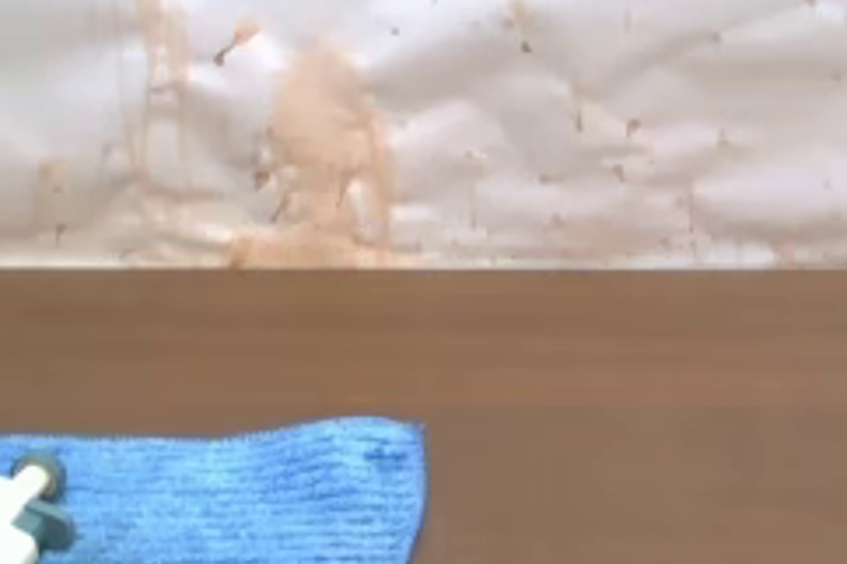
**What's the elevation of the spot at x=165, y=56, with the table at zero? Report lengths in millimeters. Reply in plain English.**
Its height is 111 millimetres.

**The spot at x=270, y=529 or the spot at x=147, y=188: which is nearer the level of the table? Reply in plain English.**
The spot at x=270, y=529 is lower.

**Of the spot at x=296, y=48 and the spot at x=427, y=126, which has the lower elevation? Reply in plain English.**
The spot at x=427, y=126 is lower.

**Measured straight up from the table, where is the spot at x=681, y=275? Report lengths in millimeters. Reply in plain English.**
Its height is 0 millimetres.

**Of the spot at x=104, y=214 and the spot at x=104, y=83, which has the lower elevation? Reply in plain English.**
The spot at x=104, y=214 is lower.

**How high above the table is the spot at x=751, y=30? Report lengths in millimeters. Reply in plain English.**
Its height is 125 millimetres.

